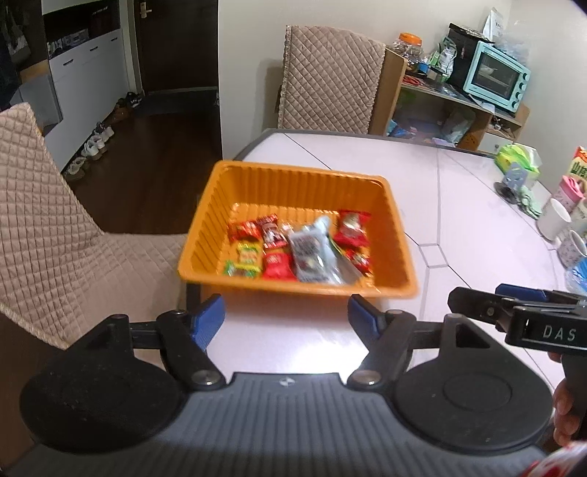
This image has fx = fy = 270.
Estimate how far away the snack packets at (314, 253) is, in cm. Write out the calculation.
Actual size ≈ 5.7 cm
Edge pixels: (293, 260), (333, 249)
Apparent size = √((333 − 293)² + (260 − 249)²) = 41 px
Depth = focal length × actual size ÷ apparent size = 270 × 5.7 ÷ 41 = 37.5 cm
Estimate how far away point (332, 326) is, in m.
0.325
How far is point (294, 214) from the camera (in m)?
0.441
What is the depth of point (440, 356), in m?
0.062
